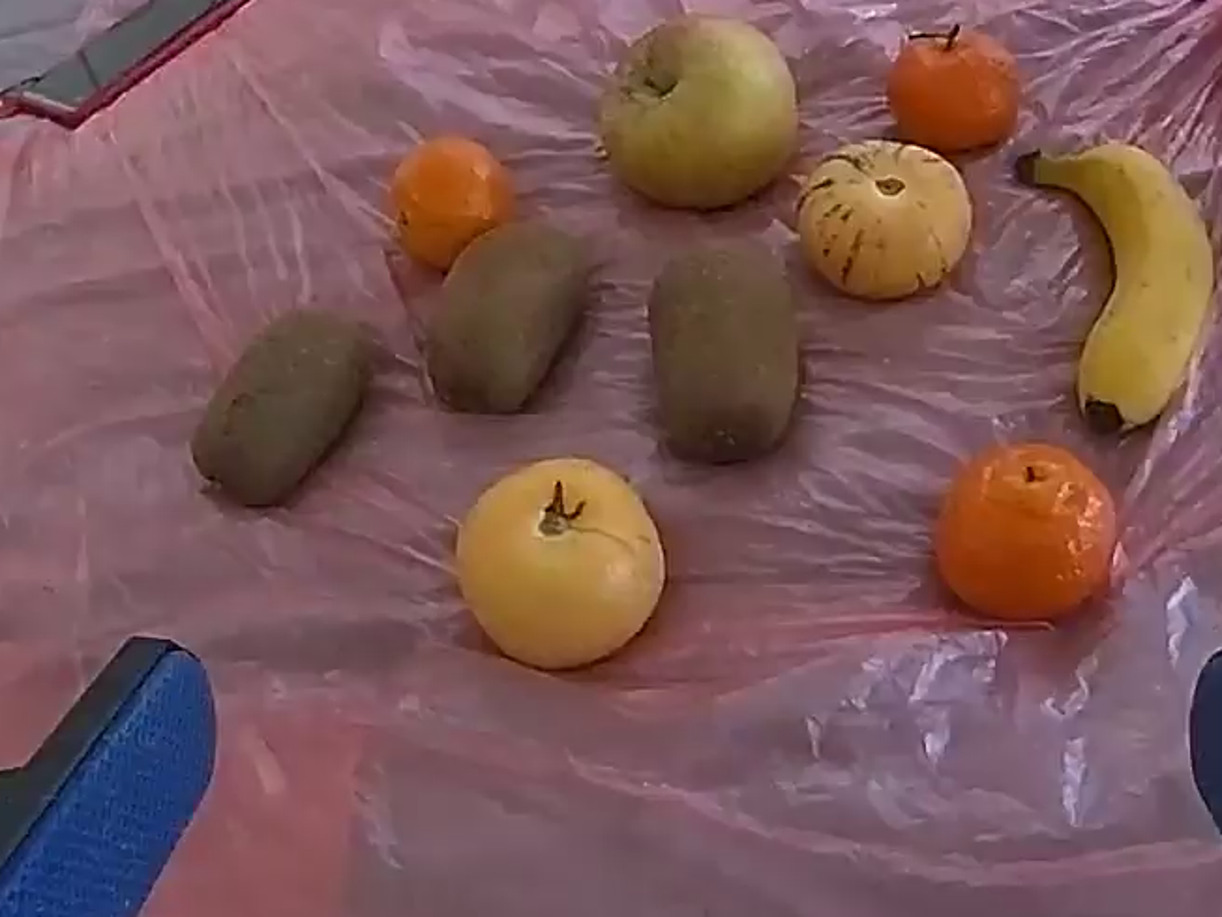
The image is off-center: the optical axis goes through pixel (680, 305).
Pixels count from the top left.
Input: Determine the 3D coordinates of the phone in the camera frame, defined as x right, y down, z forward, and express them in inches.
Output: -11.5, -5.8, 21.8
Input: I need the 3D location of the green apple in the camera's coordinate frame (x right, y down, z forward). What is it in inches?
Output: 0.0, -2.7, 14.8
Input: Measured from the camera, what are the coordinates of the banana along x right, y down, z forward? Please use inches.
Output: 5.3, -0.5, 12.8
